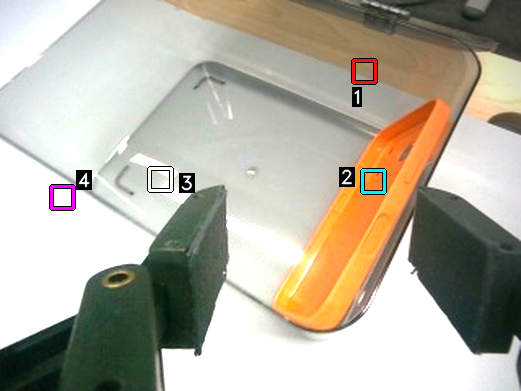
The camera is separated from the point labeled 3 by 287mm.
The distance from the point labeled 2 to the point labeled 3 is 164mm.
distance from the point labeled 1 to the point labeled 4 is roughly 274mm
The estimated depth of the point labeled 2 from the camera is 230mm.
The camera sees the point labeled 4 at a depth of 294mm.
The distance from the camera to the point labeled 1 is 307mm.
